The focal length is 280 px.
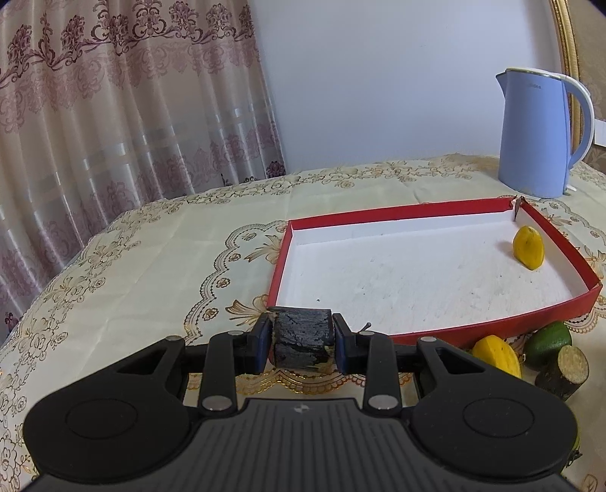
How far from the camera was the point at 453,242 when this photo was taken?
30.0 cm

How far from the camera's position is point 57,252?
570mm

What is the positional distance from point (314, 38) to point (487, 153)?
0.870 m

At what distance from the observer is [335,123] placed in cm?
114.7

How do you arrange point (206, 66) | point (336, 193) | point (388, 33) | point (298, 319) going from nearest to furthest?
1. point (298, 319)
2. point (336, 193)
3. point (388, 33)
4. point (206, 66)

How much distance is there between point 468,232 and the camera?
0.311 meters

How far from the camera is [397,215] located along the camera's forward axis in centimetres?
33.3

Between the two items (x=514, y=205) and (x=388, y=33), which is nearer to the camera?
(x=514, y=205)

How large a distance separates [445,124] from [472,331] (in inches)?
42.25

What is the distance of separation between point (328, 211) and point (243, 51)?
1090mm

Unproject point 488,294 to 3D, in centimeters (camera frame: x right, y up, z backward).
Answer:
(17.7, -4.1, -22.5)

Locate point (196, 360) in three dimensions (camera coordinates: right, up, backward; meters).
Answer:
(-0.037, -0.038, -0.090)

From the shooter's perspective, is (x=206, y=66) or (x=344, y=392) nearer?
(x=344, y=392)

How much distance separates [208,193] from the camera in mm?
628

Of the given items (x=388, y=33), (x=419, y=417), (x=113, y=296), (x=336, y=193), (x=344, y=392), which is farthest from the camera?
(x=388, y=33)

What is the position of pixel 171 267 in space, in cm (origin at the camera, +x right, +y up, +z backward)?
(-18.5, -2.2, -37.2)

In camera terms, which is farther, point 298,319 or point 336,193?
point 336,193

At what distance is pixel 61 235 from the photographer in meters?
0.577

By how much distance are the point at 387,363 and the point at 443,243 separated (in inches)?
10.66

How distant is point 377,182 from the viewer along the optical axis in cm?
49.8

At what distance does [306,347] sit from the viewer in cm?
12.3

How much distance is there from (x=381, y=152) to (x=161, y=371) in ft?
4.029

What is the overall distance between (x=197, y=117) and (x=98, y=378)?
105.6cm
